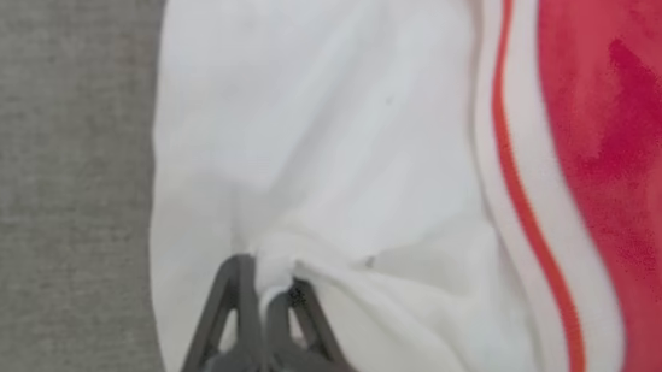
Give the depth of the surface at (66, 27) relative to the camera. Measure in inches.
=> The camera is 4.0 inches from the surface at (66, 27).
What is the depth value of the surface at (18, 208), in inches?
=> Its depth is about 4.2 inches.
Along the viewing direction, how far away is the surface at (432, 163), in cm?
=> Roughly 12.3 centimetres.
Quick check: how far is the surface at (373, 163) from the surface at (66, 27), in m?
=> Roughly 0.063 metres.
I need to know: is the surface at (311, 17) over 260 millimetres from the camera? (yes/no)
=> no
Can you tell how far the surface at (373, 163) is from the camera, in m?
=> Roughly 0.118 metres.
